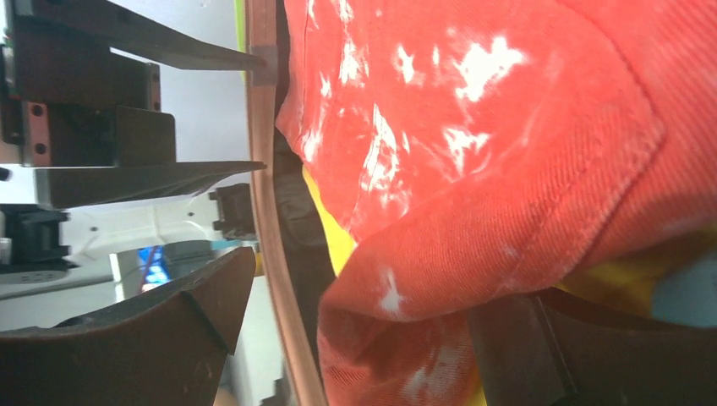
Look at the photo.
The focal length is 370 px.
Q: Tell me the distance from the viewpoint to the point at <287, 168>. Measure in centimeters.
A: approximately 35.0 centimeters
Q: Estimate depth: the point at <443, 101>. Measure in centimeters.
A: approximately 12.5 centimeters
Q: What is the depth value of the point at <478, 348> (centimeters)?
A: approximately 12.1 centimeters
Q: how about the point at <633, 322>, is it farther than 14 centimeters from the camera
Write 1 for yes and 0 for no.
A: 0
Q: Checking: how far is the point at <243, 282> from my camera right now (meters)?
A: approximately 0.137 meters
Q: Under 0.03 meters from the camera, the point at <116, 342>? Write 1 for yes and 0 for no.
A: 0
